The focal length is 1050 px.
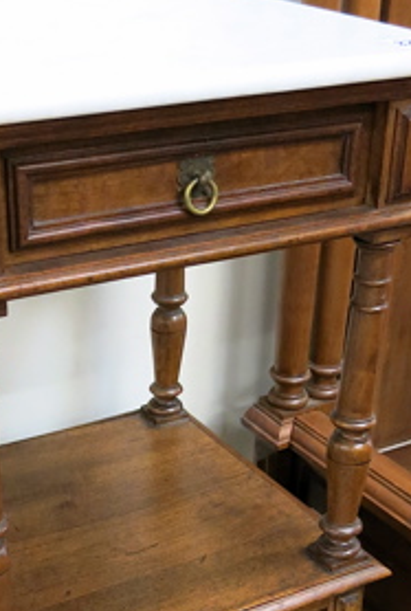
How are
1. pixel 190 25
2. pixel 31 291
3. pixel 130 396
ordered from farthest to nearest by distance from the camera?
pixel 130 396, pixel 190 25, pixel 31 291

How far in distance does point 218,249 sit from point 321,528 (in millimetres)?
411

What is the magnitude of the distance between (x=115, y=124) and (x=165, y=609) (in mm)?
532

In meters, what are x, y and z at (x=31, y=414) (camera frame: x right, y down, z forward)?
(-0.24, 0.15, 1.44)

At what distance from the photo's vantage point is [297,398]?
5.23 feet

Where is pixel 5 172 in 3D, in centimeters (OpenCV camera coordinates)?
(-15, -10, 82)

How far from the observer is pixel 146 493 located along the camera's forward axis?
4.28ft

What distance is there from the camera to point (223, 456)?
1403 millimetres

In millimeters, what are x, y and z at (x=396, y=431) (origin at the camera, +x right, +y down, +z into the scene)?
(317, 212, 1774)

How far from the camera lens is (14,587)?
1.12 m

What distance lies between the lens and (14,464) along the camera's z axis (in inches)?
52.8

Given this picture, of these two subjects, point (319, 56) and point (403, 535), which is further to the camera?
point (403, 535)

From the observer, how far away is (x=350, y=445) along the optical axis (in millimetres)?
1135

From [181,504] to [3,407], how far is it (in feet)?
0.97

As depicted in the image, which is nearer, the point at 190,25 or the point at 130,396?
the point at 190,25

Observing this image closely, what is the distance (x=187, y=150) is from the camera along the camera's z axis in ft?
2.96

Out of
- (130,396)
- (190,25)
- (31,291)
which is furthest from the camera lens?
(130,396)

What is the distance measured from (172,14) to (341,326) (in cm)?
63

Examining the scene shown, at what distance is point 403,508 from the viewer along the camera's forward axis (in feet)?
4.66

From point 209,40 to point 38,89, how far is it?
24 cm

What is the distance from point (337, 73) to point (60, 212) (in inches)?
10.1

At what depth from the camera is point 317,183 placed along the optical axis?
0.99 m

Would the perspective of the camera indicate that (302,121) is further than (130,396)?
No
